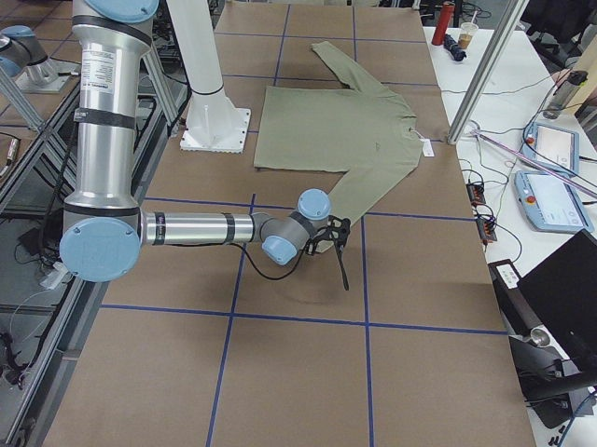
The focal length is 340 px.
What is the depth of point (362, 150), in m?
1.418
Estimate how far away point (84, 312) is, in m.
1.879
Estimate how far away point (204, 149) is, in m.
1.406
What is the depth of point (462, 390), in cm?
90.7
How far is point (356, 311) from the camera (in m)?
1.030
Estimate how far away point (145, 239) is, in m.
0.745
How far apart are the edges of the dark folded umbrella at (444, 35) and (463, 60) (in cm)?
22.8
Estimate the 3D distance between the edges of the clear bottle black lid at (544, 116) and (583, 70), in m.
0.227
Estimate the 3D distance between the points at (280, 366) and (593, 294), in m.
0.774
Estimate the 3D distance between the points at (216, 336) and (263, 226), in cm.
36.7
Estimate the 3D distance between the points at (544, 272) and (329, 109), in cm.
104.9
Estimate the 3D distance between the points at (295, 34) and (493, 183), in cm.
133.1
